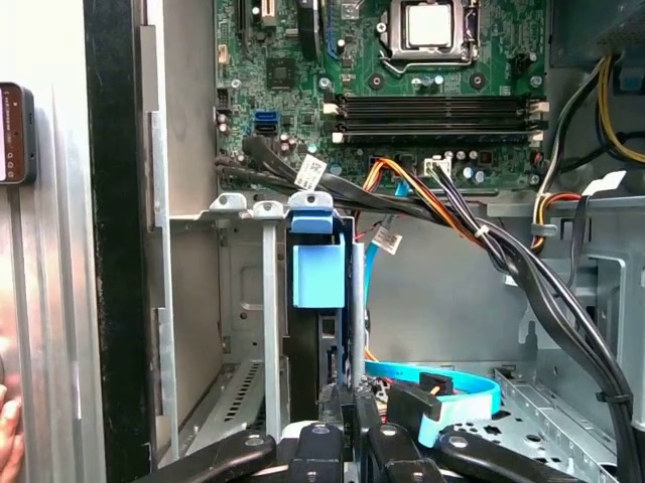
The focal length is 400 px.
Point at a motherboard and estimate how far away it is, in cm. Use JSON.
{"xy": [424, 85], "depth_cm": 29.0}
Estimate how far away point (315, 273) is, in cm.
16.5
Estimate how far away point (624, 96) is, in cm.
30.4
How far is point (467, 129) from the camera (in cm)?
28.8
